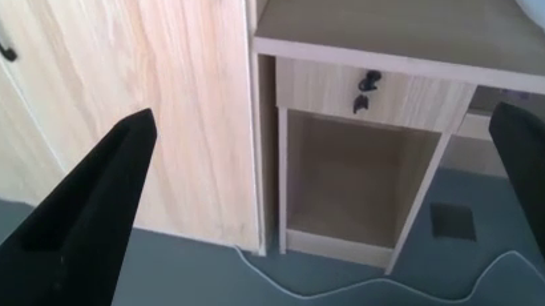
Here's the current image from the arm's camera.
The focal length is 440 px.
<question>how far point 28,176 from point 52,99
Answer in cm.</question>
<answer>32.3 cm</answer>
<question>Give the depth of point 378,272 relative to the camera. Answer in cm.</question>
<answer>109.4 cm</answer>
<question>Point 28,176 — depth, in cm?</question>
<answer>101.4 cm</answer>
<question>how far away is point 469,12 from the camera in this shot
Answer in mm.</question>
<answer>645 mm</answer>
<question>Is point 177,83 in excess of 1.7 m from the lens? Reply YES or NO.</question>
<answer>NO</answer>
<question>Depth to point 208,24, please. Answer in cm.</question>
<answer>60.2 cm</answer>
